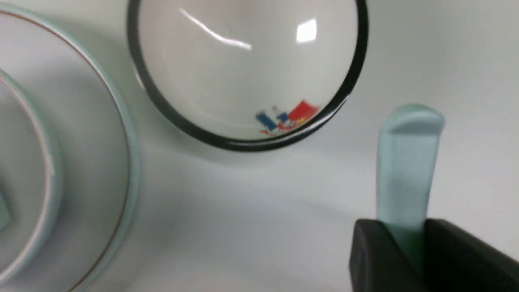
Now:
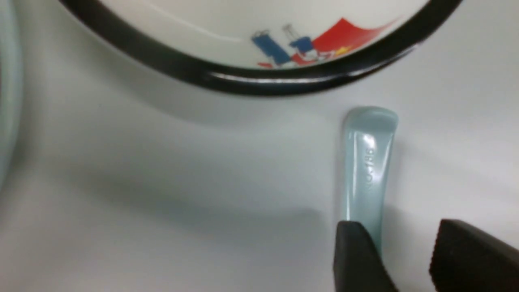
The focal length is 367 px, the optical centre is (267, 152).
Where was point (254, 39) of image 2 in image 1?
[256, 116]
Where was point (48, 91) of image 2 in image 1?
[149, 157]
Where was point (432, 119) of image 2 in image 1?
[367, 148]
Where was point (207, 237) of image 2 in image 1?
[243, 231]
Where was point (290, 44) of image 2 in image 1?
[276, 117]
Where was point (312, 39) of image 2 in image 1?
[288, 113]
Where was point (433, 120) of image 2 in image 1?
[368, 149]
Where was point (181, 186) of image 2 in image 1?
[225, 203]
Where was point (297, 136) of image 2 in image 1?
[288, 167]
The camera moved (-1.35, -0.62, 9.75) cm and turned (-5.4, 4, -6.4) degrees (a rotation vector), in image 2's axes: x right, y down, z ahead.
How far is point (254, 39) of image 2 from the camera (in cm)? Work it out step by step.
In image 1: (256, 116)
Lens distortion: small
With the camera's turn undone = (256, 116) rotated by (5.4, -4, 6.4) degrees = (236, 78)
Shift in y = 78 - 39 = 39 px
Pixels from centre = 78 - 152 = -74 px
Depth = (focal length * move down - pixels from centre * move ahead) / shift = (367 * (-0.62) - (-74) * 9.75) / 39 = (-227.54 - (-721.5)) / 39 = 493.96 / 39 = 12.7 cm
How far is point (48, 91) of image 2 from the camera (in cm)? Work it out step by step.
In image 1: (149, 157)
Lens distortion: small
With the camera's turn undone = (149, 157) rotated by (5.4, -4, 6.4) degrees = (122, 107)
Shift in x = 122 - 48 = 74 px
Pixels from centre = 122 - 267 = -145 px
Depth = (focal length * move right - pixels from centre * move ahead) / shift = (367 * (-1.35) - (-145) * 9.75) / 74 = (-495.45 - (-1413.75)) / 74 = 918.3 / 74 = 12.4 cm
